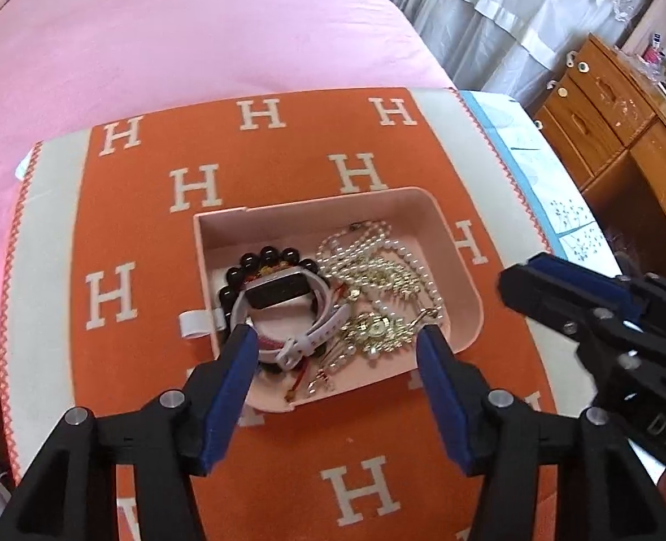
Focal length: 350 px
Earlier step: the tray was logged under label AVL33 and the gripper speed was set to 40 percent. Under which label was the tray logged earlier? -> The tray was logged under label AVL33.
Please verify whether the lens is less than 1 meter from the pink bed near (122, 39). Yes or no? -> Yes
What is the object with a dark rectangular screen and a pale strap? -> It is a watch or fitness band.
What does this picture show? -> A robot gripper is held over an open container of jewelry and a watch, set on a patterned cloth beside a bed.
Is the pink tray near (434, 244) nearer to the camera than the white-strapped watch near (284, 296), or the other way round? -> The white-strapped watch
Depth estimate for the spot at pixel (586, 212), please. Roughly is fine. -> Approx. 0.41 meters
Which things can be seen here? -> There is a pink tray, a watch, a black bead bracelet, pearl-like jewelry, an orange cloth with letters, a pink bed, a curtain, wooden drawers and a black and blue gripper.
